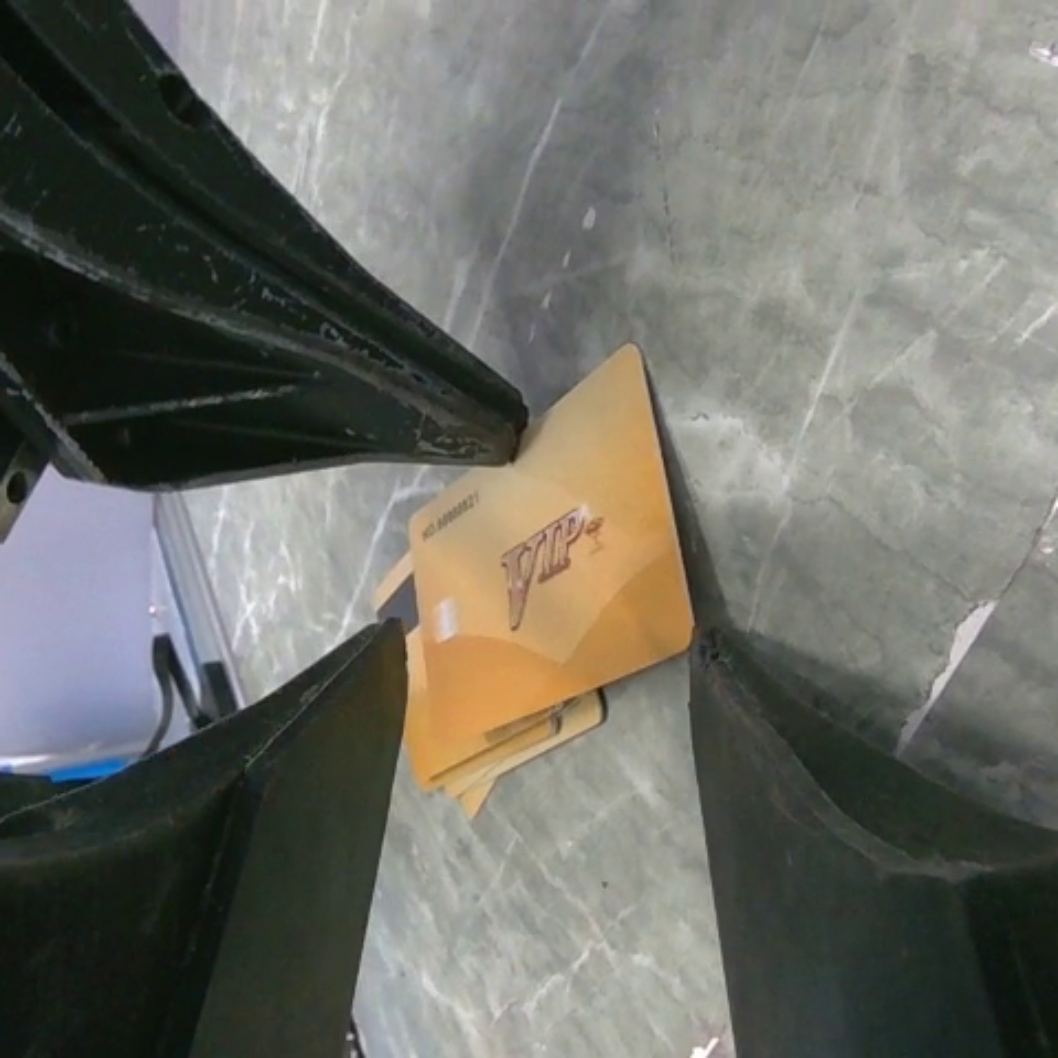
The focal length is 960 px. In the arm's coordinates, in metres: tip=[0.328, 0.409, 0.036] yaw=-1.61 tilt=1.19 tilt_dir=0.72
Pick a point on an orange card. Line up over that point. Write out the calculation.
Orange card: pixel (554, 607)
Where the gripper would land: (650, 629)
Gap right in the picture ~ -0.025 m
Gap up in the picture ~ -0.001 m
Picture right, in the arm's axes = (cos(yaw), sin(yaw)) = (cos(-1.61), sin(-1.61)) = (-0.039, -0.999)
Picture up, in the arm's axes = (-sin(yaw), cos(yaw)) = (0.999, -0.039)
Move = gap right * picture right + gap up * picture up = -0.025 * (-0.039, -0.999) + (-0.001) * (0.999, -0.039) = (0.000, 0.025) m
New position = tip + move = (0.328, 0.409) + (0.000, 0.025) = (0.328, 0.434) m
Length of the move = sqrt(0.000**2 + 0.025**2) = 0.025 m
Lined up to begin with (within 0.02 m)? 0.025 >= 0.02, so no
